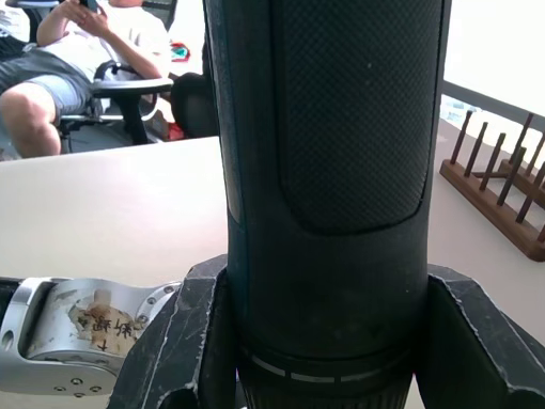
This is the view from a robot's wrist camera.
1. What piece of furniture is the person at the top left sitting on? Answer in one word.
Chair
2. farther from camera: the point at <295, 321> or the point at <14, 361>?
point at <14, 361>
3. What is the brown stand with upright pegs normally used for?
Holding or drying items upright
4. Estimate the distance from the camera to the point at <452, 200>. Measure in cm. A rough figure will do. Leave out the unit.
55
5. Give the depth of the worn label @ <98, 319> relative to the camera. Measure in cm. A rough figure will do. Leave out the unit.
22
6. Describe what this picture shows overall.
A dark, textured cylindrical object is held upright between black gripper fingers above a pale tabletop. A silver mechanical part with a worn sticker is at the lower left, and a brown rack with upright pegs is at the right. In the background, someone in a light shirt and shorts sits in an office chair.
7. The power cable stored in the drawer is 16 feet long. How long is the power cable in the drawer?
16 feet
